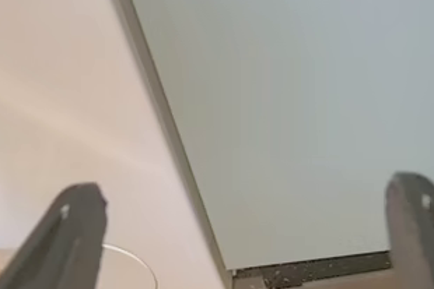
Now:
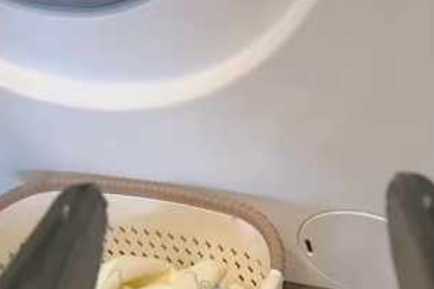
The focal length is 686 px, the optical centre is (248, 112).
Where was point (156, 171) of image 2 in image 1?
out of view
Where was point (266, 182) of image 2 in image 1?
out of view
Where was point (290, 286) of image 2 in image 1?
out of view
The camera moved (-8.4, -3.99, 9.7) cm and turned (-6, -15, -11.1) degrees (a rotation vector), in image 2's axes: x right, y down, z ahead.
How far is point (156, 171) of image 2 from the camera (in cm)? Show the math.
Same point in image 1: out of view, so can't triangulate
Depth ≈ 54.3 cm
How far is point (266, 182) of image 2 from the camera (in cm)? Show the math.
Same point in image 1: out of view, so can't triangulate
Depth ≈ 49.9 cm
